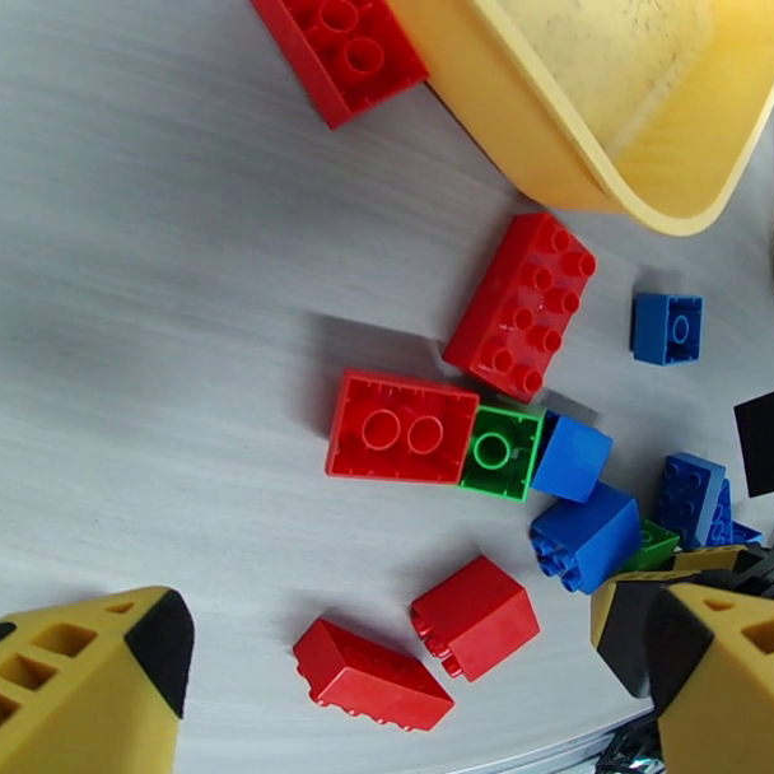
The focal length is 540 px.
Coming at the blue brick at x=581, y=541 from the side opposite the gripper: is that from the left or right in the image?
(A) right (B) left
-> (A) right
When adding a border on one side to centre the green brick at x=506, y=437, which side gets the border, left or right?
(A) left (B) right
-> (B) right
